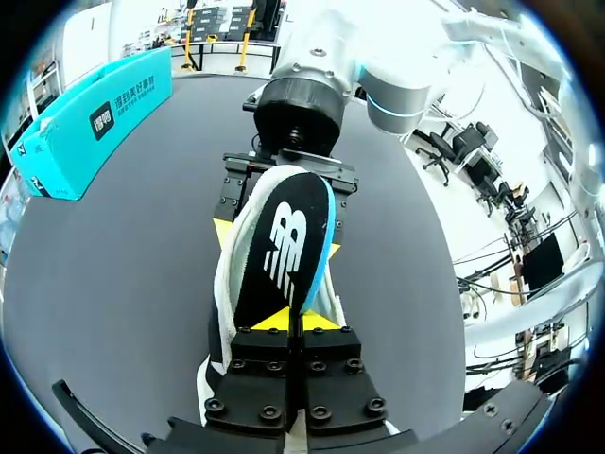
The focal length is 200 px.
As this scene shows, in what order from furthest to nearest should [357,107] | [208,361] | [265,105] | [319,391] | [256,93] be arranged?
1. [357,107]
2. [256,93]
3. [208,361]
4. [265,105]
5. [319,391]

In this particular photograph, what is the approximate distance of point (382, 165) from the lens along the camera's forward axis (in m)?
0.396

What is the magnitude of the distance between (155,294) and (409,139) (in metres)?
3.434

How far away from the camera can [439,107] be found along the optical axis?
79.21 inches

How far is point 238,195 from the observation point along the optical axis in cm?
18.1

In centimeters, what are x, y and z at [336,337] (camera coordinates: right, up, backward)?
(1.6, -4.5, -7.7)

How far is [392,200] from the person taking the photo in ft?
1.119

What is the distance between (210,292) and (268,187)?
0.416ft

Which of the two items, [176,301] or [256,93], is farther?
[256,93]

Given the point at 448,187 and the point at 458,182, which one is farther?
the point at 458,182

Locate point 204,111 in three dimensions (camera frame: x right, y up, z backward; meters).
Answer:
(-0.211, 0.270, -0.349)

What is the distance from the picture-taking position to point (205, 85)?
1.415 ft

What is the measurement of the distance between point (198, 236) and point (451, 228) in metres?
2.277

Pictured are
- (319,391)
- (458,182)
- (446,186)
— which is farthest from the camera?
(458,182)

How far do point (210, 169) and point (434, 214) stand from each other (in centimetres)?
44.4

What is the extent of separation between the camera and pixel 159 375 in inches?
4.80

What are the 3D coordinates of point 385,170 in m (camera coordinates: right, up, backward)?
(0.185, 0.132, -0.389)

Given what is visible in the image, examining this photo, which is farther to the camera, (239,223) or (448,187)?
(448,187)

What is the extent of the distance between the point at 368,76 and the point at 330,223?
9.27 inches

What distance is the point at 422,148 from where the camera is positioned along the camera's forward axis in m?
2.370

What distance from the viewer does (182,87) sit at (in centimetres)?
40.7

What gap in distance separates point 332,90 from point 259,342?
16.5cm

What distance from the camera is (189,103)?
14.11 inches
